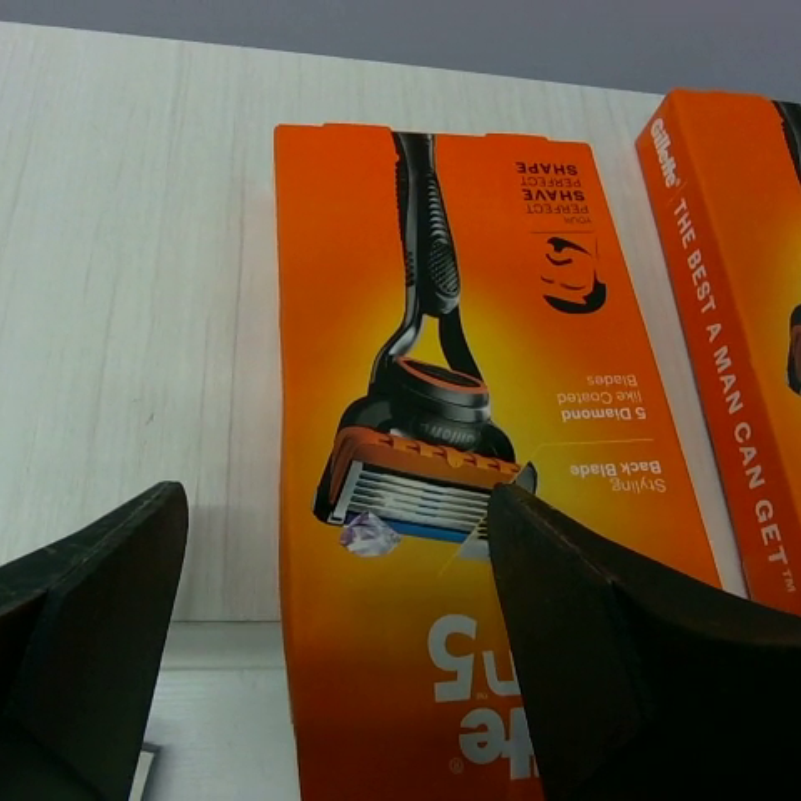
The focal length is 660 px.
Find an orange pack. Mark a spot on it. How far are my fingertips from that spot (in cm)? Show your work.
Where the fingertips would meet: pixel (324, 481), depth ≈ 14.9 cm
Orange pack: pixel (468, 354), depth ≈ 16.8 cm
Forward = object depth - fingertip depth = 16.8 - 14.9 = 1.9 cm
Right of the fingertips ≈ 3.6 cm
Down from the fingertips ≈ -3.0 cm
Total distance = √(forward² + right² + down²) = √(1.9² + 3.6² + (-3.0)²) = 5.1 cm
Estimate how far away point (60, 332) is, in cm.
18.2
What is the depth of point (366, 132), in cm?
19.4
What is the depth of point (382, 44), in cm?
28.1
